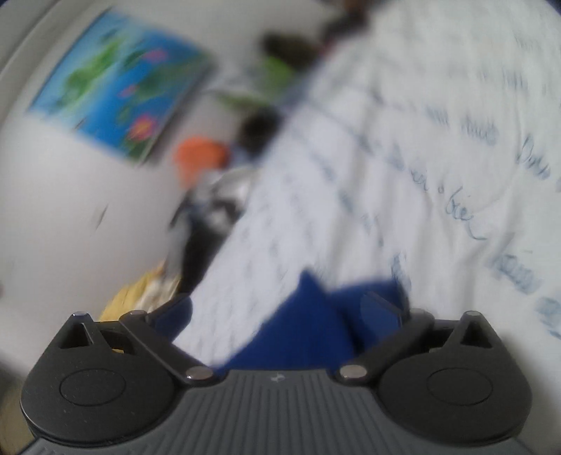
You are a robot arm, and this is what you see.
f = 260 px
Depth reading at the spot at (293,179) (centimetres)? Reply in plain English.
=> The depth of the spot at (293,179) is 41 centimeters.
Depth reading at the spot at (354,169) (centimetres)? Reply in plain English.
=> The depth of the spot at (354,169) is 28 centimeters.
Depth reading at the spot at (181,190) (centimetres)? Reply in plain English.
=> The depth of the spot at (181,190) is 207 centimeters.
Depth reading at the spot at (367,232) (centimetres)? Reply in plain English.
=> The depth of the spot at (367,232) is 23 centimeters.
Depth reading at the spot at (345,303) (centimetres)? Reply in plain English.
=> The depth of the spot at (345,303) is 21 centimeters.
